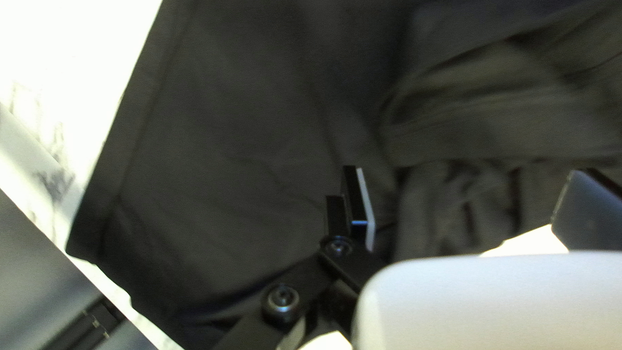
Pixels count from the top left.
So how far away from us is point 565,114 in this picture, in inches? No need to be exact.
In camera coordinates, point 565,114 has a depth of 8 in.
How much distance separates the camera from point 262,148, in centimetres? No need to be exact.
The distance between the lens and point 262,148 is 31 cm.
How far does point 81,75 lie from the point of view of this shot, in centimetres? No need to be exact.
The distance from the camera to point 81,75 is 36 cm.
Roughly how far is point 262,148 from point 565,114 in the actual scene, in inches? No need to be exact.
The direct distance between point 262,148 and point 565,114 works out to 9 in.
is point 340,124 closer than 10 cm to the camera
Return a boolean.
false
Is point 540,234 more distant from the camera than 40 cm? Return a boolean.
false
